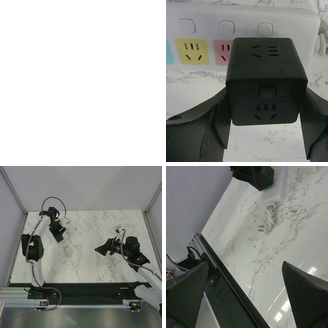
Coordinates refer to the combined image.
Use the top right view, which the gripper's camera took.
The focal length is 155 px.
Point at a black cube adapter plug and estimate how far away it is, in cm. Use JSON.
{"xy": [264, 61], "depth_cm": 11.9}
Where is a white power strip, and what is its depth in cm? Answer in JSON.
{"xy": [188, 14], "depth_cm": 15.7}
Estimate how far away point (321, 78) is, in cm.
25.1
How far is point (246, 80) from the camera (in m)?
0.105
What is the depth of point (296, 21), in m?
0.167
